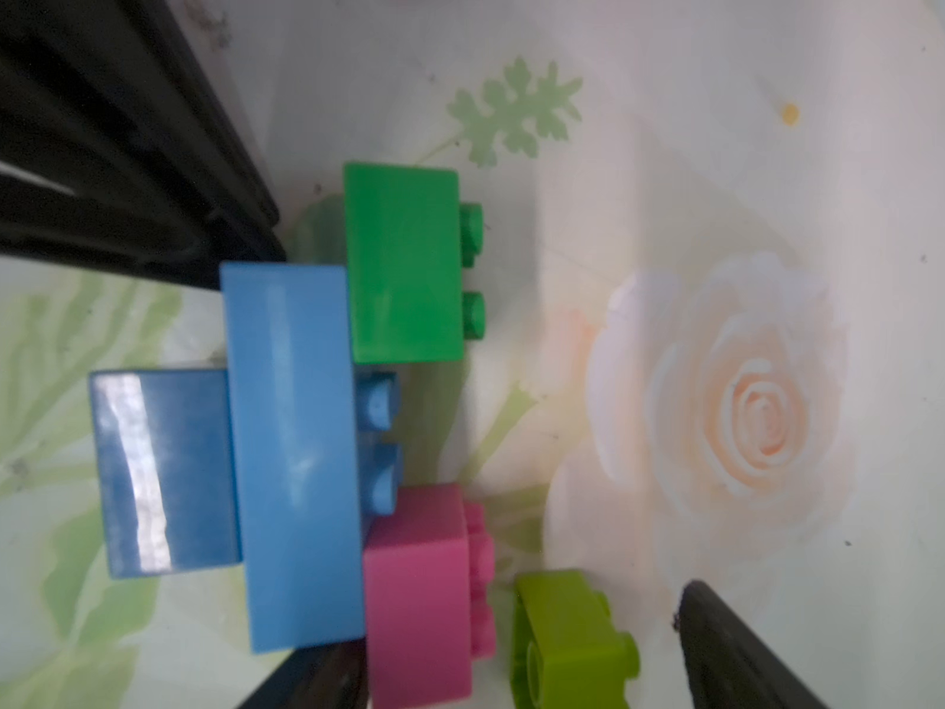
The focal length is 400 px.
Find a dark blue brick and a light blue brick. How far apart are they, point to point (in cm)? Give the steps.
Dark blue brick: pixel (162, 472), depth ≈ 7.0 cm
Light blue brick: pixel (291, 454), depth ≈ 7.1 cm
Difference across the image ≈ 2.3 cm
Depth difference = 7.1 − 7.0 = 0.1 cm
Total distance = √(difference across the image² + depth difference²) = √(2.3² + 0.1²) = 2.3 cm
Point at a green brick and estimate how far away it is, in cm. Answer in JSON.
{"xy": [403, 264], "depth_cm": 7.3}
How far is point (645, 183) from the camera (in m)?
0.119
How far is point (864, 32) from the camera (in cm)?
13.2
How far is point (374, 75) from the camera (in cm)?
10.1
